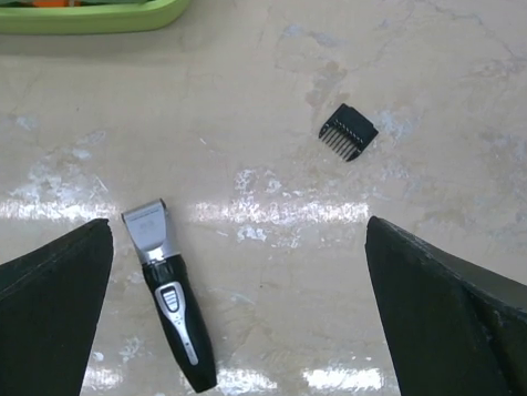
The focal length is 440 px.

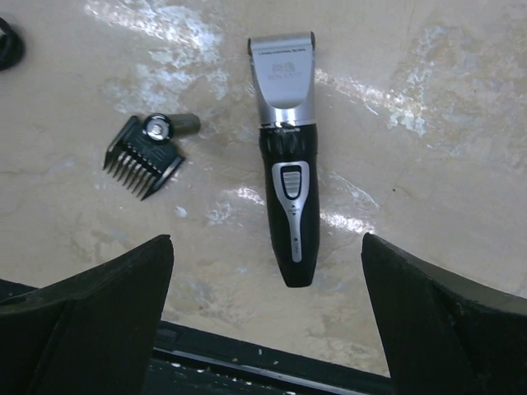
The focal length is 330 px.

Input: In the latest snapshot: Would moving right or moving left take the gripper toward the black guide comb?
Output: Left
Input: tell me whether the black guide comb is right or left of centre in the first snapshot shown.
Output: Right
